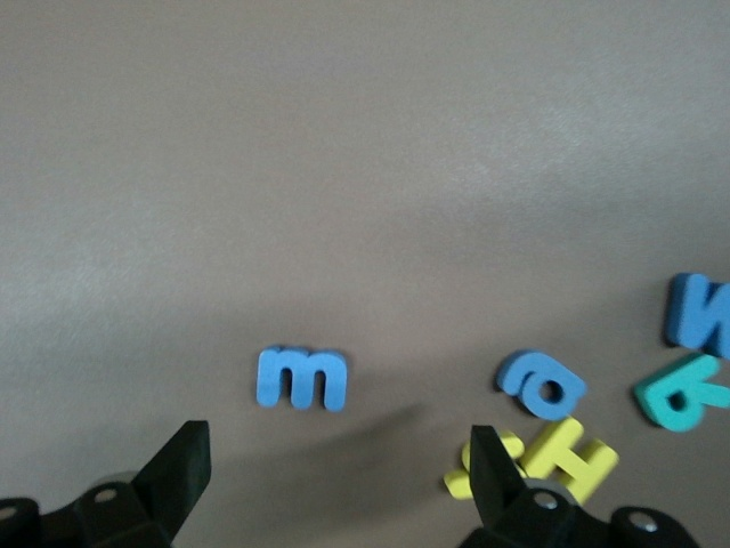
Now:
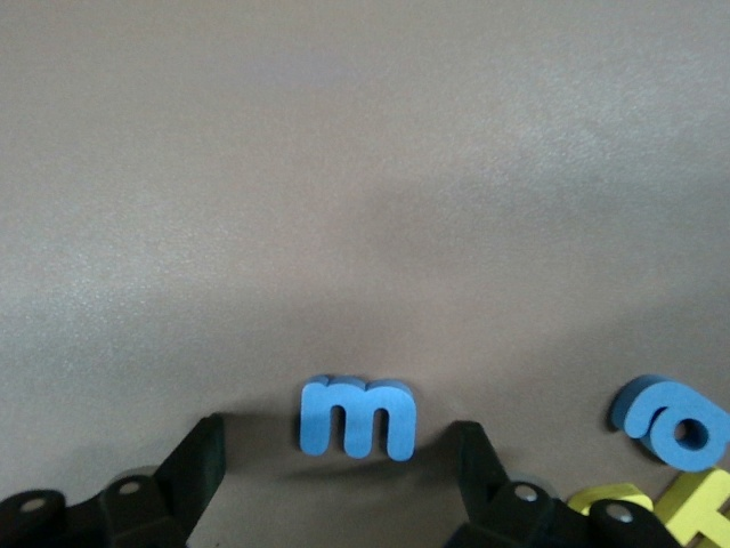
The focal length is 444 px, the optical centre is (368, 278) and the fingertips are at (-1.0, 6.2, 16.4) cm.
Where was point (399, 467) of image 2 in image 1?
[333, 416]
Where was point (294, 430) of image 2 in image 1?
[252, 387]
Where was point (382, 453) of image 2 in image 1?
[320, 405]
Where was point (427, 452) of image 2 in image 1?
[355, 405]
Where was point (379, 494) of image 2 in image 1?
[317, 438]
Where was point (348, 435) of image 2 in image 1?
[294, 391]
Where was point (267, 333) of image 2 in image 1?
[233, 313]
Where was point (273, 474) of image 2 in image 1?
[235, 422]
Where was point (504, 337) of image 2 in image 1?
[417, 318]
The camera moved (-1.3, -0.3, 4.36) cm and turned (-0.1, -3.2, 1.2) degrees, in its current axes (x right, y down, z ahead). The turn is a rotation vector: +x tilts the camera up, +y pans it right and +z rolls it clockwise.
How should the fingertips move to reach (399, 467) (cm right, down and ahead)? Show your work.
Same point in image 1: (333, 416)
Lens distortion: small
Corrected for the turn = (333, 416) rotated by (0.1, 3.2, -1.2) degrees = (361, 415)
Shift in y = 415 - 467 = -52 px
Pixels from centre = 415 - 278 = 137 px
Depth = (focal length * move down - pixels from centre * move ahead) / shift = (444 * (-0.3) - 137 * 4.36) / (-52) = (-133.2 - 597.32) / (-52) = -730.52 / (-52) = 14.0 cm
Right of the camera = (x - centre x) * depth / focal length = (399 - 368) * 14.0 / 444 = 1.0 cm
Down from the camera = (y - centre y) * depth / focal length = (467 - 278) * 14.0 / 444 = 6.0 cm
Offset = (right, down, depth) - fingertips = (1.0, 6.0, 14.0) - (-1.0, 6.2, 16.4) = (2.0, -0.2, -2.4) cm
Between the fingers? maybe
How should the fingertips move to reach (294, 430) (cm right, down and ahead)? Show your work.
Same point in image 1: (252, 387)
Lens distortion: small
Corrected for the turn = (252, 387) rotated by (0.1, 3.2, -1.2) degrees = (280, 387)
Shift in y = 387 - 430 = -43 px
Pixels from centre = 387 - 278 = 109 px
Depth = (focal length * move down - pixels from centre * move ahead) / shift = (444 * (-0.3) - 109 * 4.36) / (-43) = (-133.2 - 475.24) / (-43) = -608.44 / (-43) = 14.1 cm
Right of the camera = (x - centre x) * depth / focal length = (294 - 368) * 14.1 / 444 = -2.3 cm
Down from the camera = (y - centre y) * depth / focal length = (430 - 278) * 14.1 / 444 = 4.8 cm
Offset = (right, down, depth) - fingertips = (-2.3, 4.8, 14.1) - (-1.0, 6.2, 16.4) = (-1.3, -1.4, -2.3) cm
Between the fingers? maybe
